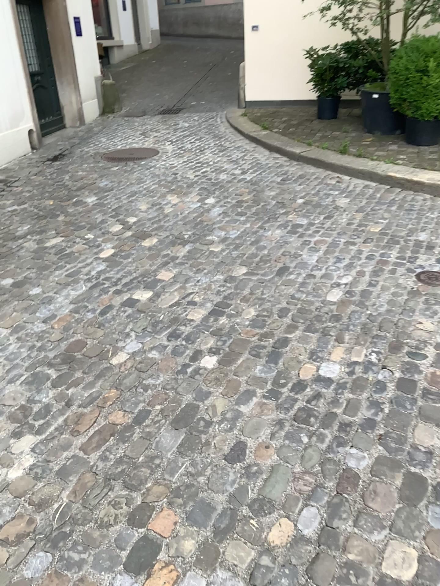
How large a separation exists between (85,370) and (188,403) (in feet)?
1.85

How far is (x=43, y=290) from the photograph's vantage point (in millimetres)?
3084

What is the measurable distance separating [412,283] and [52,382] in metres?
2.06

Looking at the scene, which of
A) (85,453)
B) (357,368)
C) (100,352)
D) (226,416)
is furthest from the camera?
(100,352)

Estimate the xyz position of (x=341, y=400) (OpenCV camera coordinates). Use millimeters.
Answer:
(515, 479, 2055)

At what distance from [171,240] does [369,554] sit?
102 inches

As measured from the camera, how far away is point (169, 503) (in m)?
1.66

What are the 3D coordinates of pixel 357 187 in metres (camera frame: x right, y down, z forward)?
(1.27, -0.91, 4.50)

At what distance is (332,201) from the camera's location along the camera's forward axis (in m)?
4.19

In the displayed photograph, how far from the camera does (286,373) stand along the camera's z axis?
2.23 m

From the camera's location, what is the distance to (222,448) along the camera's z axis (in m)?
1.86

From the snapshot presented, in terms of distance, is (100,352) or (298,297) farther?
(298,297)

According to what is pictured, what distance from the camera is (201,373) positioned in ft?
7.46

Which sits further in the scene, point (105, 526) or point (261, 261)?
point (261, 261)

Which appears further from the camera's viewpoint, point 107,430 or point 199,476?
point 107,430

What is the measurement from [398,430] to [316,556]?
641 millimetres

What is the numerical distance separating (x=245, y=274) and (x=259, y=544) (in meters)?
1.83

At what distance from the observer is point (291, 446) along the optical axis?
185 cm

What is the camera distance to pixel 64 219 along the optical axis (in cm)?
425

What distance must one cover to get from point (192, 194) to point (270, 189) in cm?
71

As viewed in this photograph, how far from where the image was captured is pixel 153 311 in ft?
9.12

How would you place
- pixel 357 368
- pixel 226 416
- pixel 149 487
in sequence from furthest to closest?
pixel 357 368 → pixel 226 416 → pixel 149 487

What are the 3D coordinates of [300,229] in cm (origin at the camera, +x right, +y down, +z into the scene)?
(62, -44, 373)
